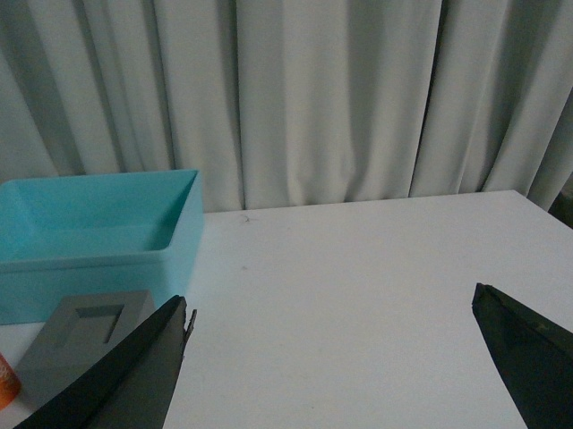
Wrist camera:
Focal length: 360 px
<question>Give the straight-line distance between the matte gray square-recessed cube and the tool tip. A rough figure will do. Write numbers in words.</question>
<answer>three hundred forty-three millimetres</answer>
